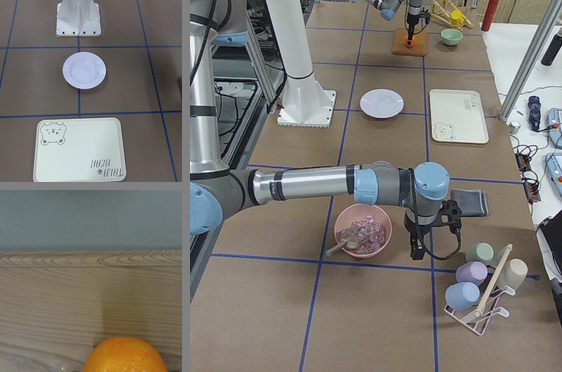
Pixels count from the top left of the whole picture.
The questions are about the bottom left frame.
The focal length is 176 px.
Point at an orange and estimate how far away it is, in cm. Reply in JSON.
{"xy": [125, 355], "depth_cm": 12.5}
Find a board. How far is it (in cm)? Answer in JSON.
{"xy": [104, 296], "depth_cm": 15.9}
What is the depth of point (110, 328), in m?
0.161
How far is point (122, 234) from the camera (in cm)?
16.7
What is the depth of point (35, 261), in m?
0.158
